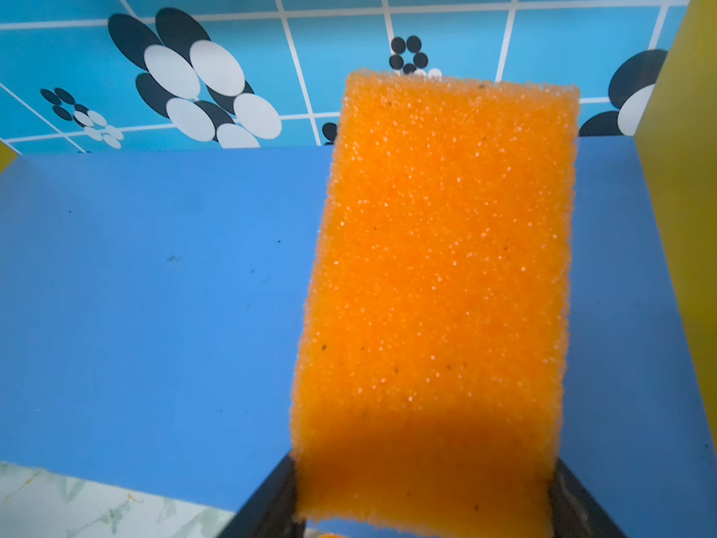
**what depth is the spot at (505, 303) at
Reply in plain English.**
The spot at (505, 303) lies at roughly 3.2 inches from the camera.

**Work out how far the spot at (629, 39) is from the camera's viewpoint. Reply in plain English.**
Along the camera's viewing axis, the spot at (629, 39) is 10.8 inches out.

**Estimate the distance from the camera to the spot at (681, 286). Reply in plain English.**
In this image, the depth of the spot at (681, 286) is roughly 5.3 inches.

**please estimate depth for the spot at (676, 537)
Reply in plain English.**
The camera's distance to the spot at (676, 537) comes out to 4.0 inches.

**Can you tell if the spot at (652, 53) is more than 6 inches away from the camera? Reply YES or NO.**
YES

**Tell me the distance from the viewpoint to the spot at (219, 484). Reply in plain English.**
The spot at (219, 484) has a depth from the camera of 6.0 inches.

